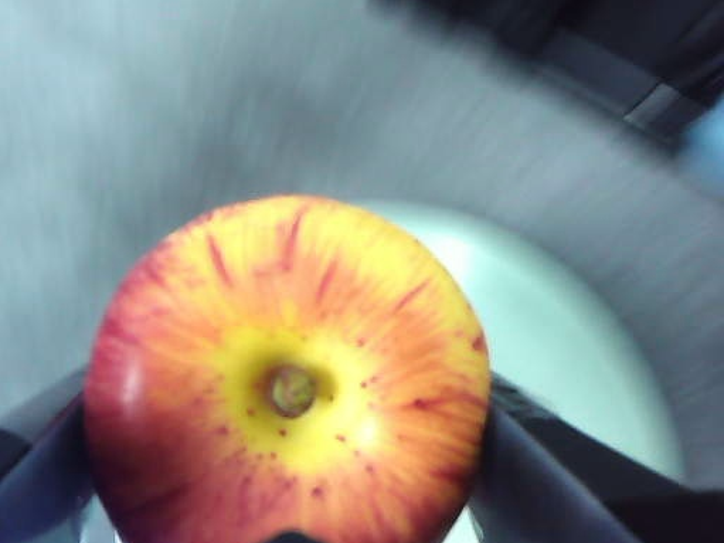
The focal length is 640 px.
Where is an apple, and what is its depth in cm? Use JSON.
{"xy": [288, 377], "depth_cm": 10.0}
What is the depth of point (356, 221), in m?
0.11
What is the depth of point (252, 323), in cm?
10.1
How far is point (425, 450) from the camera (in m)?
0.10
